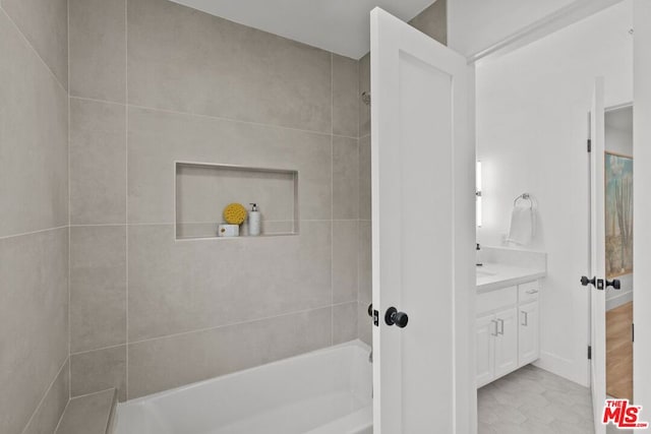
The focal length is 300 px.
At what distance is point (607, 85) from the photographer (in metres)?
2.02

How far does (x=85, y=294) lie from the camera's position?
1442 mm

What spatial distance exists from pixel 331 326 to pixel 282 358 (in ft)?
1.29

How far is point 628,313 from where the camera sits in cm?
220

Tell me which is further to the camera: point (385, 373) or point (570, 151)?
point (570, 151)

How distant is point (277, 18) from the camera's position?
1776mm

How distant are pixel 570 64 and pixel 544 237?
1371 millimetres

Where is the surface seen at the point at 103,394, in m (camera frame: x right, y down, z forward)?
(-1.07, 0.86, 1.45)

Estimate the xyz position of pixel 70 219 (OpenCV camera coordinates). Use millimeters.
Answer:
(-1190, 9, 1408)

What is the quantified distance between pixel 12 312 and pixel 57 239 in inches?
18.8

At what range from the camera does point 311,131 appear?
2039mm

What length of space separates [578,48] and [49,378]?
356cm

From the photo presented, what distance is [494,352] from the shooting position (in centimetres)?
222

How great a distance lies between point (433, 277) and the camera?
127 centimetres

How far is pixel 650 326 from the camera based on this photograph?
3.00 feet

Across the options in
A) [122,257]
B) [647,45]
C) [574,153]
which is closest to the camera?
[647,45]

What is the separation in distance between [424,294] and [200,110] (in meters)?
1.51

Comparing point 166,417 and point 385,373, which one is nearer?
point 385,373

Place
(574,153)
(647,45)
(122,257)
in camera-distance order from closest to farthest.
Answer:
(647,45)
(122,257)
(574,153)

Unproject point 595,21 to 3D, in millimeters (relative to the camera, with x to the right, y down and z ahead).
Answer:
(1711, -1238, 1911)

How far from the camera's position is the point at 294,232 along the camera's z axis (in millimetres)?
2041

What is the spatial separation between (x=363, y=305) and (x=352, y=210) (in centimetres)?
69

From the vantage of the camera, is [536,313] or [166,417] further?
[536,313]
